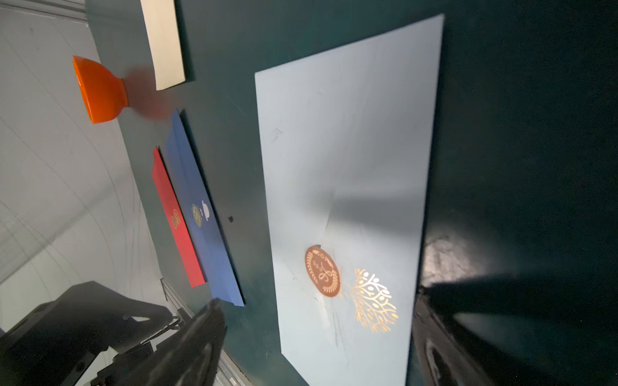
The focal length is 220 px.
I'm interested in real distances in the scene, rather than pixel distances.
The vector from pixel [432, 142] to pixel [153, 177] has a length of 49.4 centimeters.
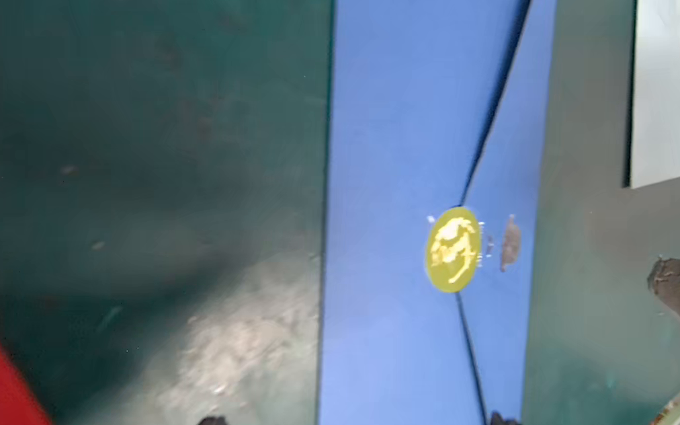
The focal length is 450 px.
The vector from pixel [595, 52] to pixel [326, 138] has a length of 16.6 centimeters.
